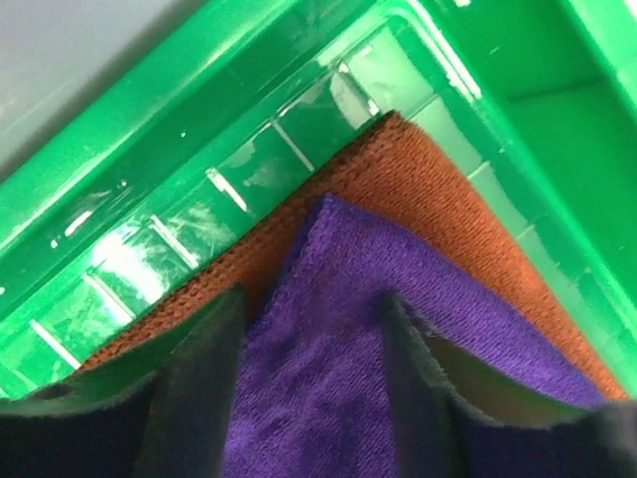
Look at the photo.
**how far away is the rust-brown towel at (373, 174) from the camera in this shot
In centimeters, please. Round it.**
15 cm.

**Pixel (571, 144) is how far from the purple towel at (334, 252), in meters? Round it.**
0.07 m.

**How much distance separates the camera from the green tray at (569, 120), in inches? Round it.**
5 in.

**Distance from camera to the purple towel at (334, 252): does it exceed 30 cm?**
No.

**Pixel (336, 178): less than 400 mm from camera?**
Yes.

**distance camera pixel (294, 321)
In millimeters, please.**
145 mm.

